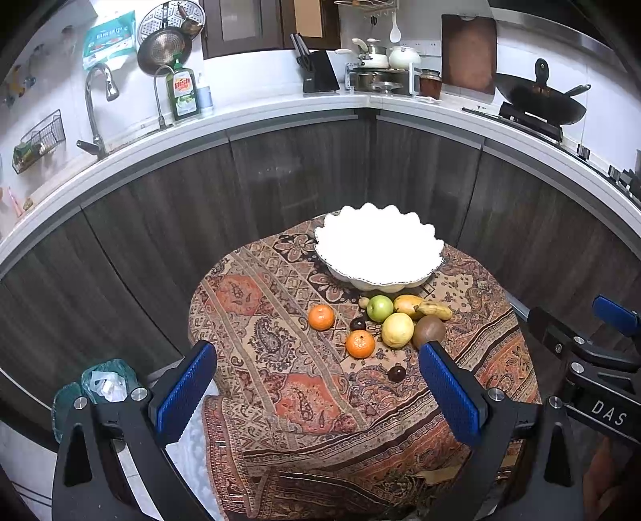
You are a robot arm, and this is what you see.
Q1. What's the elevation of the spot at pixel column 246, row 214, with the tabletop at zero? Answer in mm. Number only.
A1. 52

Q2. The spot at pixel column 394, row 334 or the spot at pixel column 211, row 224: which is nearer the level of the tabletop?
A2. spot at pixel column 394, row 334

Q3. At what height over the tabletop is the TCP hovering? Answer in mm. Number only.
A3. 256

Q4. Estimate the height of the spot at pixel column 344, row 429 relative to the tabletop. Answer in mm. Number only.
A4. 18

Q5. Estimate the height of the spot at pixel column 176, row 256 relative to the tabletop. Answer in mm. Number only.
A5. 17

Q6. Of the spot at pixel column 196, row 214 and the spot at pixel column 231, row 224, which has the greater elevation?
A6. spot at pixel column 196, row 214

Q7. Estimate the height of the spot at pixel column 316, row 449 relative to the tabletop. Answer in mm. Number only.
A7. 0

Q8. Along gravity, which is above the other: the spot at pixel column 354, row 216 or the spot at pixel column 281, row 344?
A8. spot at pixel column 354, row 216

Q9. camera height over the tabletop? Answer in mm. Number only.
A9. 371

